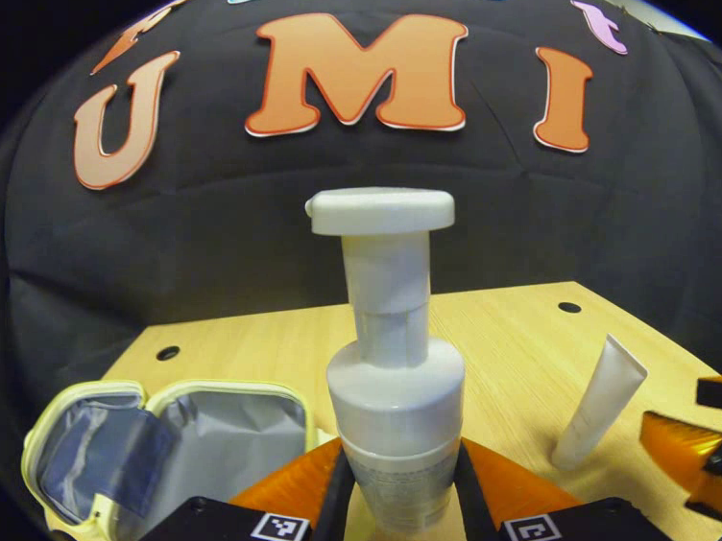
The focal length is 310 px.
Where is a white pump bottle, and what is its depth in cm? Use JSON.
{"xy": [395, 373], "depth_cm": 9.0}
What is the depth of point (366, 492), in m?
0.118
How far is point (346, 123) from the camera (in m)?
0.413
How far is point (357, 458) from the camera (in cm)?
10.2
